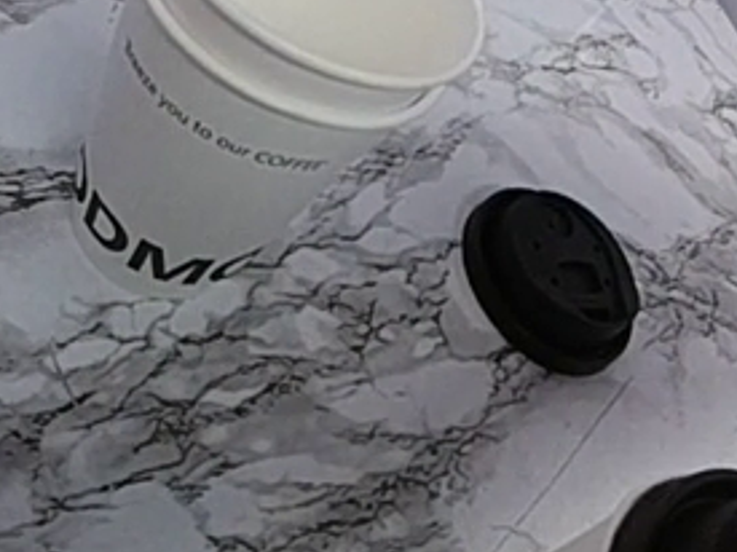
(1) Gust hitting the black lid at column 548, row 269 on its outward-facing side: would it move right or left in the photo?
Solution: left
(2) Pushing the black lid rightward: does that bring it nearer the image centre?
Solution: no
